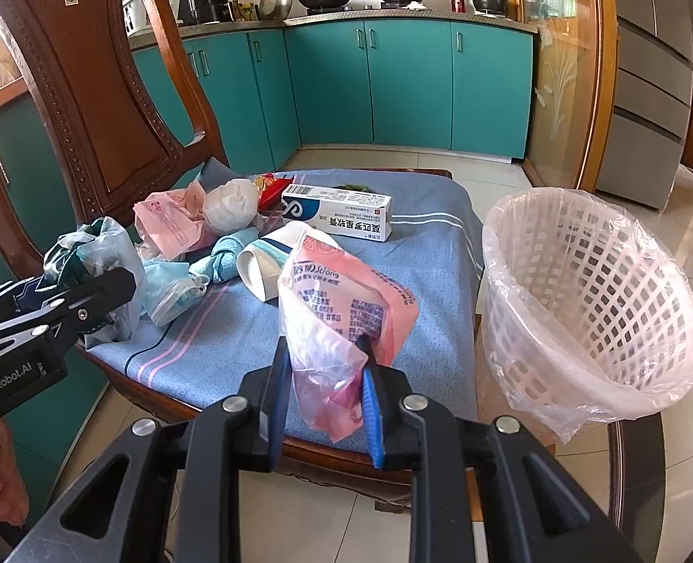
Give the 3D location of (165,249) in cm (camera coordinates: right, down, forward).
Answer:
(-19.6, -3.3, 29.2)

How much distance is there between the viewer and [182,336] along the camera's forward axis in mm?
260

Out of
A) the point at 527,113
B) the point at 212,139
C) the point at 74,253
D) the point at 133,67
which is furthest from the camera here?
the point at 527,113

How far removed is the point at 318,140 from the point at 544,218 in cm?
152.7

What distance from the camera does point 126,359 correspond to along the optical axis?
22.4cm

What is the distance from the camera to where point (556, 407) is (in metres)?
0.188

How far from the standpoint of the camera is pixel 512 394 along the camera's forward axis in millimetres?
227

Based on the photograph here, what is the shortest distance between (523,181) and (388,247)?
1.369m

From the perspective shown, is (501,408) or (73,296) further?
(501,408)

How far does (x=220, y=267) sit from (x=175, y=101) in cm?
75.3

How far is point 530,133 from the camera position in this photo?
1.263 metres

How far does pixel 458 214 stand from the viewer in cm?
35.2

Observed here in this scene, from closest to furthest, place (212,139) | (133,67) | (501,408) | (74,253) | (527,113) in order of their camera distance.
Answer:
(74,253) < (501,408) < (133,67) < (212,139) < (527,113)

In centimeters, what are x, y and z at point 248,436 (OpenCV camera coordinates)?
(-2.4, 3.9, 6.8)

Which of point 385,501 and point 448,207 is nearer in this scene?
point 385,501

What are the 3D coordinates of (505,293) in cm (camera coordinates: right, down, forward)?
(11.3, 1.0, 19.8)

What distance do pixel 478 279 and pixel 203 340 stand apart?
0.900 ft

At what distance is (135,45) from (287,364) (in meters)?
0.898

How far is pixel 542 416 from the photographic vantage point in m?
0.201

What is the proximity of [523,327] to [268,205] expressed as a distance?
13.12 inches

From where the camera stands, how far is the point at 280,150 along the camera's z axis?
1.406m

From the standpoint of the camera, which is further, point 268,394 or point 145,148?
point 145,148

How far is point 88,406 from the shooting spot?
0.559 meters
